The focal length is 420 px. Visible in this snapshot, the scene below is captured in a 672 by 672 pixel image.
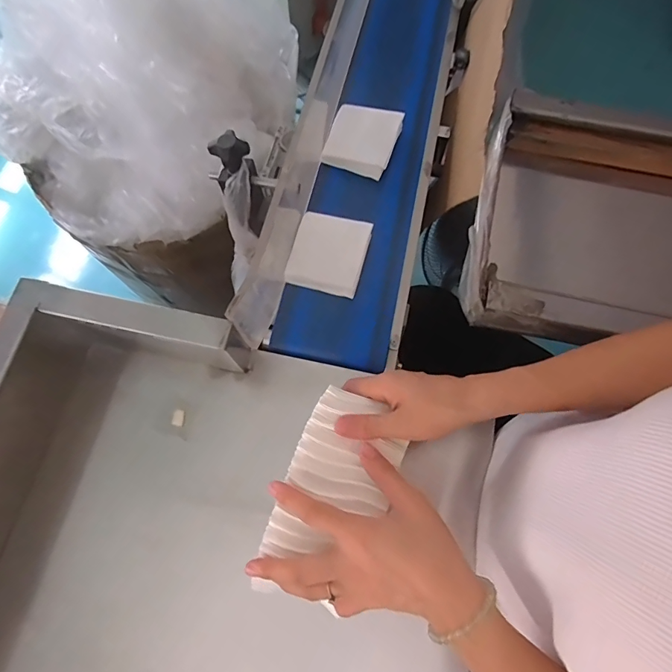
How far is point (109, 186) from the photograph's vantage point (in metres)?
0.885

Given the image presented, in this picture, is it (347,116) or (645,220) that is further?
(645,220)

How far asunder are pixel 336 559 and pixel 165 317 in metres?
0.274

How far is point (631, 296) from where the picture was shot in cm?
86.9

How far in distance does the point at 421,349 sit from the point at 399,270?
232 mm

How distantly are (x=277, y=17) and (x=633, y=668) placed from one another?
6.643ft

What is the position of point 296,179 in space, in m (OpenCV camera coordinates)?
(-0.048, -0.194, 0.519)

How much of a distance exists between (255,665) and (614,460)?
41.4 cm

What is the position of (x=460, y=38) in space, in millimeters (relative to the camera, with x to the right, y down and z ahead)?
(205, -488, 687)

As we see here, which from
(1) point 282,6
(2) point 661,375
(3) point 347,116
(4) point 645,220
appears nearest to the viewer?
(2) point 661,375

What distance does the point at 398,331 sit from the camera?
0.518 m

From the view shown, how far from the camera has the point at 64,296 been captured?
43.2 cm

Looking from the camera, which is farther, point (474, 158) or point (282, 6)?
point (282, 6)

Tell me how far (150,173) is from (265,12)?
4.264 ft

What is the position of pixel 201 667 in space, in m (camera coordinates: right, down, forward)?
(-0.138, 0.340, 0.430)

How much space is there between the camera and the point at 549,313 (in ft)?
1.421

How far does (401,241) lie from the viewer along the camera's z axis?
568mm

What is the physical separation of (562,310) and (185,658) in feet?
1.735

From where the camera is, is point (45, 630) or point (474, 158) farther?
point (474, 158)

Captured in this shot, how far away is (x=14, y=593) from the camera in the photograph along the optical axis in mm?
435

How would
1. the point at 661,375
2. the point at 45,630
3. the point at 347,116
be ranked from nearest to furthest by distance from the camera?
1. the point at 661,375
2. the point at 45,630
3. the point at 347,116

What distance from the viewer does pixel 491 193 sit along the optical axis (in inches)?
19.13

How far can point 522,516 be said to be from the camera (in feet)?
1.079
